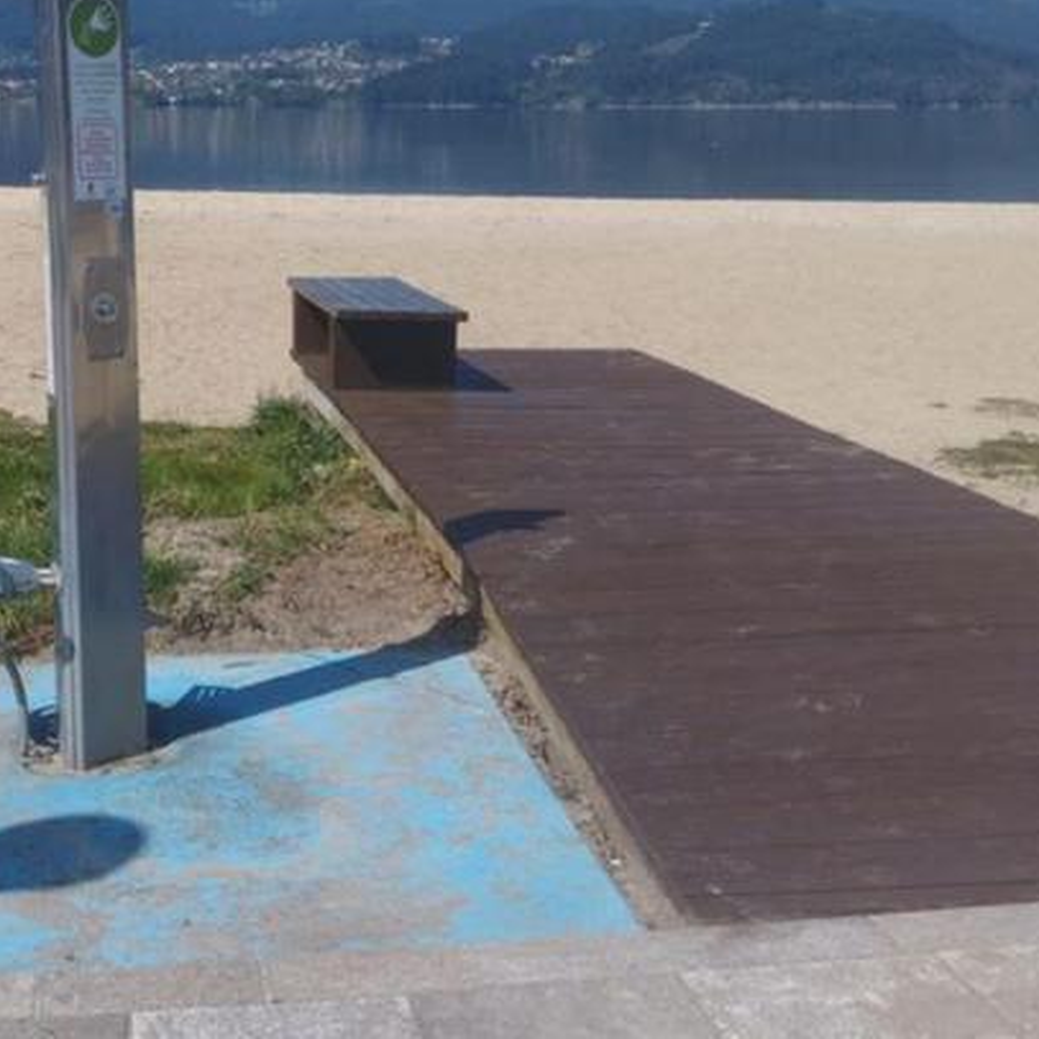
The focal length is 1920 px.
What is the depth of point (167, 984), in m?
3.03
